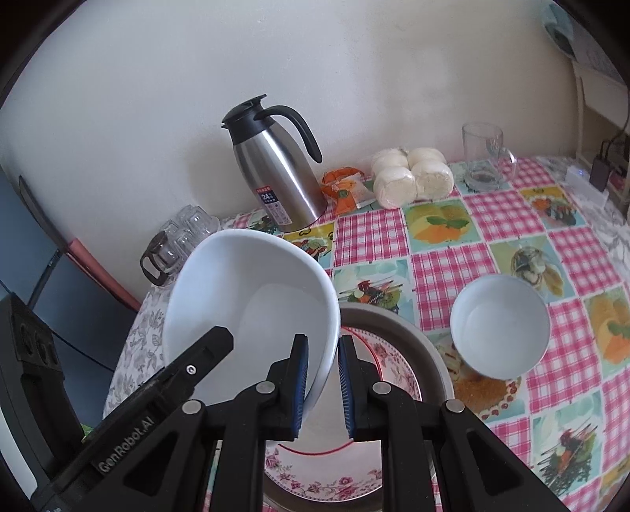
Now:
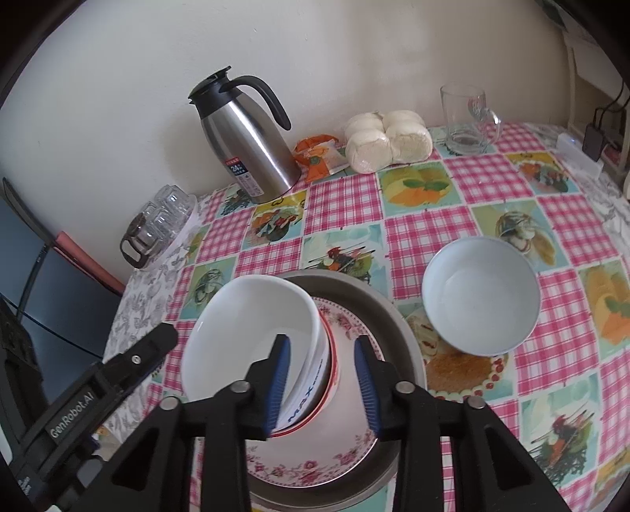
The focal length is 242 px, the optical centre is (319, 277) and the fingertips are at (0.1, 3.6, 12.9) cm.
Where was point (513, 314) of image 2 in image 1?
[525, 342]
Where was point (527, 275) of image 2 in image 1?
[538, 307]
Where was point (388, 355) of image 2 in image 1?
[422, 382]
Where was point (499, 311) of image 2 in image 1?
[514, 340]
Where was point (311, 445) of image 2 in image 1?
[345, 462]
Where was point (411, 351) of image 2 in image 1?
[442, 378]
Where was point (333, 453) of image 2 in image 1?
[368, 469]
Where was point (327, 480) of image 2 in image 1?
[365, 493]
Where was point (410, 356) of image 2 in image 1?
[442, 382]
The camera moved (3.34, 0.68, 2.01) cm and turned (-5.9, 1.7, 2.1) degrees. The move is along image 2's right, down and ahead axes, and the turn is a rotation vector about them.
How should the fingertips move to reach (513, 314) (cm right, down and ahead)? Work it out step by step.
In image 1: (525, 342)
Lens distortion: too large to triangulate
Depth by eye ≈ 16.7 cm
Right of the camera ≈ 17.7 cm
Down from the camera ≈ 3.4 cm
Offset = (right, down, depth) - fingertips = (17.7, 3.4, 16.7) - (0.1, 3.6, 12.9) = (17.6, -0.2, 3.8) cm
Between the fingers? no
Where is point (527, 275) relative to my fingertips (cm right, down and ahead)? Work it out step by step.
In image 1: (538, 307)
Lens distortion: too large to triangulate
Depth by eye ≈ 16.0 cm
Right of the camera ≈ 18.9 cm
Down from the camera ≈ -0.2 cm
Offset = (right, down, depth) - fingertips = (18.9, -0.2, 16.0) - (0.1, 3.6, 12.9) = (18.8, -3.8, 3.1) cm
Between the fingers? no
